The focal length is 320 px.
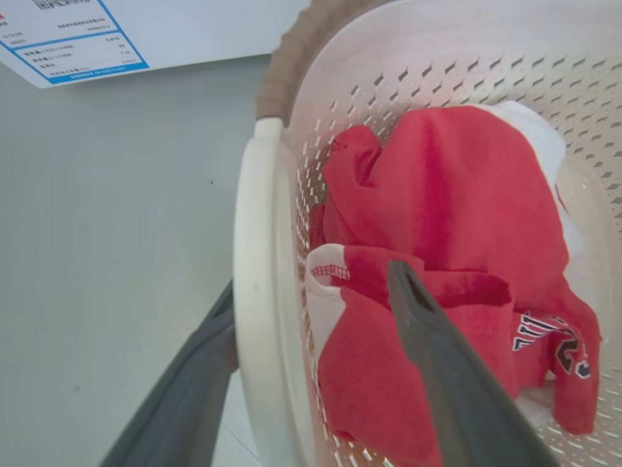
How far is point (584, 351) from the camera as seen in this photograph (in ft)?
0.527

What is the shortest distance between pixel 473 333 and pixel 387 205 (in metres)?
0.065

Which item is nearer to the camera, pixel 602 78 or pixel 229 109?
pixel 602 78

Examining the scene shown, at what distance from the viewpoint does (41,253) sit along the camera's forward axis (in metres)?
0.229

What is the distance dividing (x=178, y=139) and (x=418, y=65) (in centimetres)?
17.7

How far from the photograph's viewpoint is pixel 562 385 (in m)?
0.170

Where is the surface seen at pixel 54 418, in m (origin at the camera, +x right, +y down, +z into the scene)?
(-0.174, 0.125, 0.217)

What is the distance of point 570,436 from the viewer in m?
0.177

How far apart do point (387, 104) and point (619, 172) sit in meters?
0.189

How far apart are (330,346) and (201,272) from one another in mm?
135

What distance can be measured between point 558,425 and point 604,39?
0.214m

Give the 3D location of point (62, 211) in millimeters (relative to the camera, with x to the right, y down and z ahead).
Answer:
(-179, -16, 232)

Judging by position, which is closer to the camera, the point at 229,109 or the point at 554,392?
the point at 554,392

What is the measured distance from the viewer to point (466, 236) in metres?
0.143

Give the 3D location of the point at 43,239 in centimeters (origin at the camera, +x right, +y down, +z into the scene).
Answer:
(-19.1, 0.4, 23.0)

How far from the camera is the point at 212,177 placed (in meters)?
0.234

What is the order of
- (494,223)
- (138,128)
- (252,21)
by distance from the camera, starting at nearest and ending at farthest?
(494,223)
(252,21)
(138,128)

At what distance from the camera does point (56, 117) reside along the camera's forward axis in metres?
0.238

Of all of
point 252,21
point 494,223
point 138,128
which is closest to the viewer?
point 494,223

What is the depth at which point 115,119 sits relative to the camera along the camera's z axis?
238 mm

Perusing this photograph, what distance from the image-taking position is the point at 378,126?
16.2cm

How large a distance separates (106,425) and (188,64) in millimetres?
252
